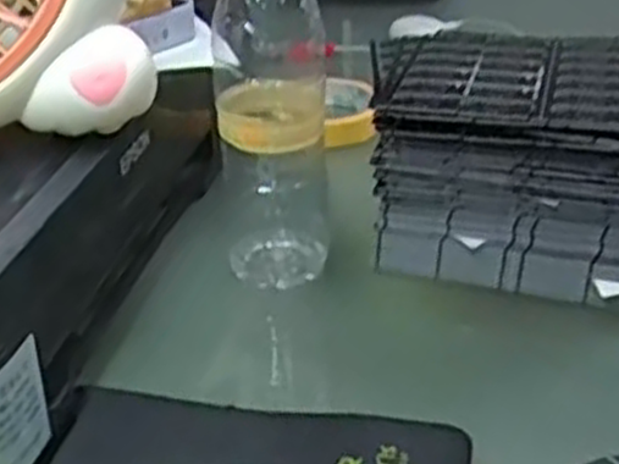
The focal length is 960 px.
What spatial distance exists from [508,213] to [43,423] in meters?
0.286

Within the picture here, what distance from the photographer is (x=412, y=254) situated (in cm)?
60.0

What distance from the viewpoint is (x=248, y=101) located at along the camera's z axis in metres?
0.548

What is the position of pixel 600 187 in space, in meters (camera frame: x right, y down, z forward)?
(0.157, -0.025, 0.543)

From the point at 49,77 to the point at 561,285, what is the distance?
0.317m

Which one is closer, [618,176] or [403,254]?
[618,176]

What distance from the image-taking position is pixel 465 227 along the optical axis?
22.75 inches

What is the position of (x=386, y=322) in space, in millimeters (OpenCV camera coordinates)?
(47, 56, 602)

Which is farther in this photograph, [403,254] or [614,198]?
[403,254]

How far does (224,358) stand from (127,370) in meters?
0.073

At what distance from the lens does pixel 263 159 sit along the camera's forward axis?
1.793 feet

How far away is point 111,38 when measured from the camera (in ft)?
1.514

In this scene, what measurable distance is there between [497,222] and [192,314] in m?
0.216

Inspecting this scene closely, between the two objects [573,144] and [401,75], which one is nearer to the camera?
[573,144]

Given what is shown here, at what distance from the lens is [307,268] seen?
0.613 m

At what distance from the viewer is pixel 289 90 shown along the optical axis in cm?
57.0

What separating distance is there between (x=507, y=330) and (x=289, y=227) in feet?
0.480

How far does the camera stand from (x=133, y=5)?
56.8 centimetres

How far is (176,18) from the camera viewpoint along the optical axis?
0.591 m

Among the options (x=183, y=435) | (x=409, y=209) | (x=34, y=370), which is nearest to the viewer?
(x=34, y=370)

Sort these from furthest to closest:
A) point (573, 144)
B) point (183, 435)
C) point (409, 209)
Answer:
point (409, 209)
point (573, 144)
point (183, 435)

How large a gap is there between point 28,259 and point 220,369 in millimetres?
278

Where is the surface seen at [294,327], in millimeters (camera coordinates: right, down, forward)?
(-10, 61, 622)
